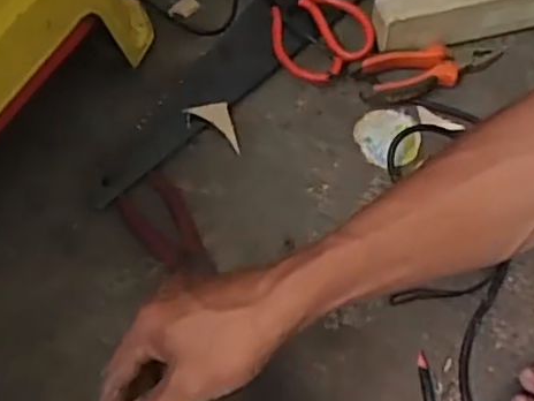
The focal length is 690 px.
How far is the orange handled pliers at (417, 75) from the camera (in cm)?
68.4
